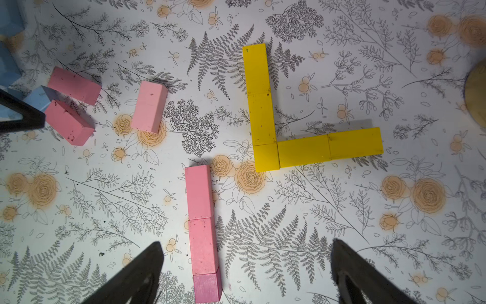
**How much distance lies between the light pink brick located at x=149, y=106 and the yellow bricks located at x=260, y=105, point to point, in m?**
0.145m

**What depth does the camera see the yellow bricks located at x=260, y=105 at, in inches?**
8.4in

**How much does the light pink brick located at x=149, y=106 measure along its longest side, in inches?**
2.4in

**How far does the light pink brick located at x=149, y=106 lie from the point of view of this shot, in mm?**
225mm

